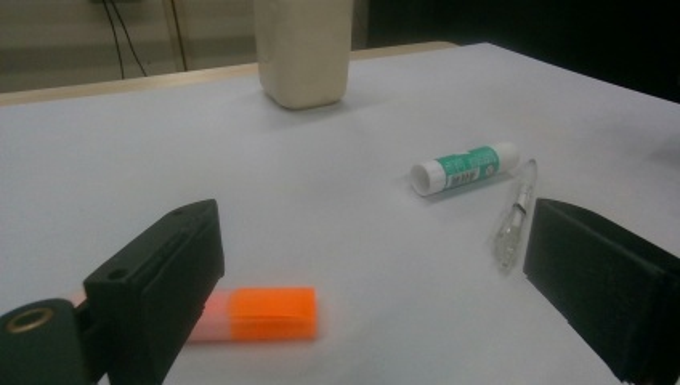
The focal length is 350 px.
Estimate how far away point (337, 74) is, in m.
0.363
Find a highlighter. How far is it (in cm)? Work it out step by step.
Position in the image: (260, 313)
Endpoints: (253, 287), (253, 342)
Apparent size = 342 − 287 = 55 px
True size ≈ 2.6 cm
Distance = focal length × true size ÷ apparent size = 350 × 2.6 ÷ 55 = 16.5 cm
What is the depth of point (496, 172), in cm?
28.8
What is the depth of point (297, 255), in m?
0.215
